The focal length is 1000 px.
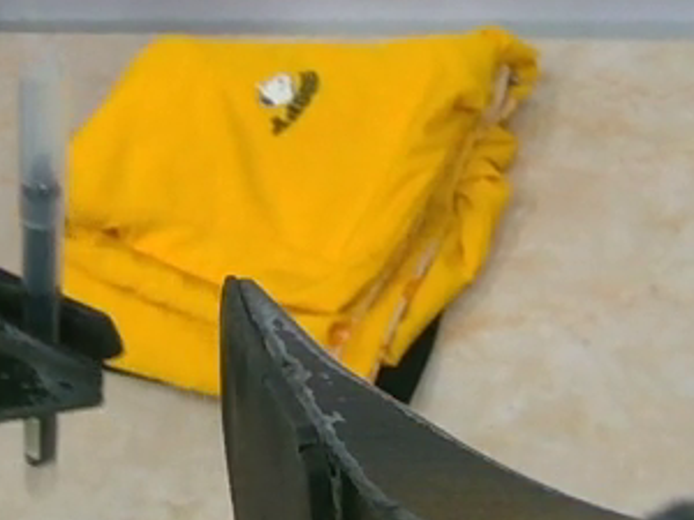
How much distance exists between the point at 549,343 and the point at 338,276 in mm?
114

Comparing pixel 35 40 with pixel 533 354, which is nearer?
pixel 533 354

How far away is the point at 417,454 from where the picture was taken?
9.0 centimetres

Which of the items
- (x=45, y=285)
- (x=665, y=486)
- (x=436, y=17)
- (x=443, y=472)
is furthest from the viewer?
(x=436, y=17)

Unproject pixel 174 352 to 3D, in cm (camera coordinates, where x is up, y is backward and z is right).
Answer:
(-5.4, -58.2, -10.1)

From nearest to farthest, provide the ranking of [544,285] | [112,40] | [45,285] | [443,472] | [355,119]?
[443,472] < [45,285] < [544,285] < [355,119] < [112,40]

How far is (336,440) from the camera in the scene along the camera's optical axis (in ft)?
0.30

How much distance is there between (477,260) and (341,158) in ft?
0.34

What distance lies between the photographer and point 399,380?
1.840 feet

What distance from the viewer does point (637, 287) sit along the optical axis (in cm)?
57.9

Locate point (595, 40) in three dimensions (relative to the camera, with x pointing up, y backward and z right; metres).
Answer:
(0.150, -0.713, 0.164)

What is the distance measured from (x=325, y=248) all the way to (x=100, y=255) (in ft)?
0.47

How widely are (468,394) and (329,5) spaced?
0.39m

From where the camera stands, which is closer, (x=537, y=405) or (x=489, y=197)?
(x=537, y=405)

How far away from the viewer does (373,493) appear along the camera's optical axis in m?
0.08

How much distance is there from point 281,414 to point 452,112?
20.83 inches

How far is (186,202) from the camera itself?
0.63 metres

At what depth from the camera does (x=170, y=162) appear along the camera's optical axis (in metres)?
0.65

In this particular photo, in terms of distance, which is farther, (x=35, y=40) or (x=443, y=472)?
(x=35, y=40)

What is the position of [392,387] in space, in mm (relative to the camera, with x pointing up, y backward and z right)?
(-67, -558, 21)

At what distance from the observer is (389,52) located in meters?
0.67

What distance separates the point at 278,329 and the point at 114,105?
0.59m

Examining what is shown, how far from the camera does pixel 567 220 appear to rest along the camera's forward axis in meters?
0.62
